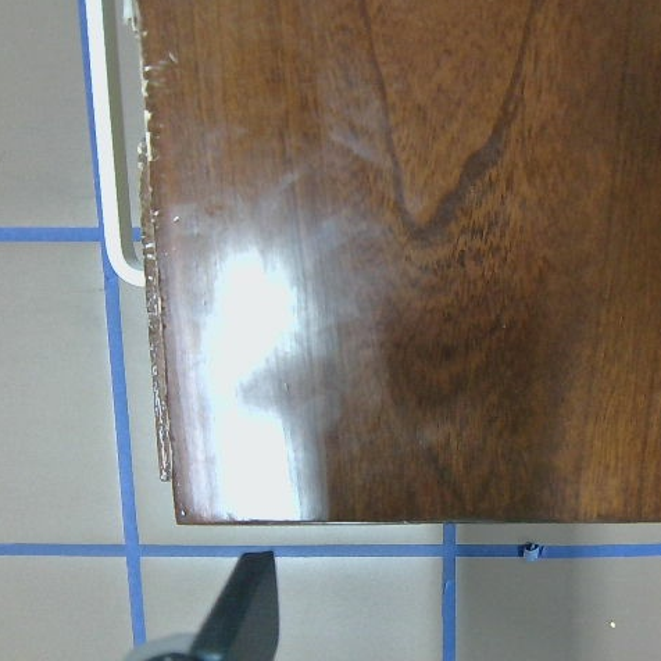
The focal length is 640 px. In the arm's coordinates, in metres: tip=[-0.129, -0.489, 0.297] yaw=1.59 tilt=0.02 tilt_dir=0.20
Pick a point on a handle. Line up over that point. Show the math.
Handle: pixel (124, 258)
Where the gripper would land: (451, 446)
Offset right in the image: about -0.147 m
Offset up in the image: about 0.076 m
Image right, in the arm's axes = (cos(yaw), sin(yaw)) = (cos(1.59), sin(1.59)) = (-0.019, 1.000)
Image up, in the arm's axes = (-sin(yaw), cos(yaw)) = (-1.000, -0.019)
Move = offset right * image right + offset up * image up = -0.147 * (-0.019, 1.000) + 0.076 * (-1.000, -0.019) = (-0.073, -0.148) m
Goal = tip + move = (-0.129, -0.489) + (-0.073, -0.148) = (-0.202, -0.637) m
Length of the move = sqrt((-0.073)^2 + (-0.148)^2) = 0.165 m
Lined up before the move (within 0.02 m)? 0.165 >= 0.02, so no
